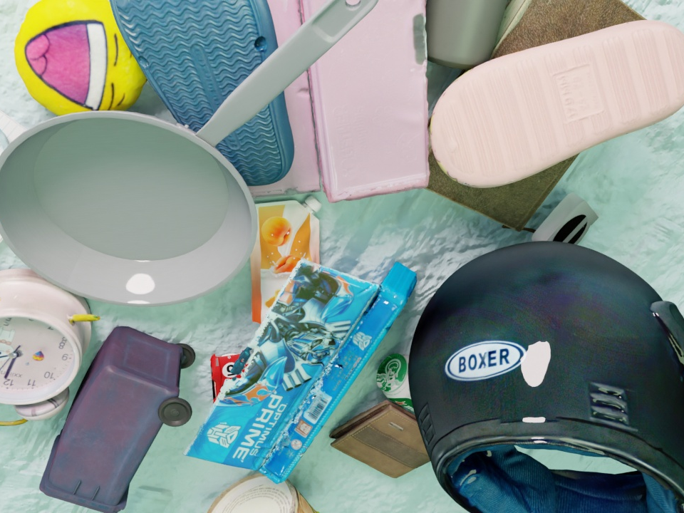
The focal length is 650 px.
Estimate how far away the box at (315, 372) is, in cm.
62.7
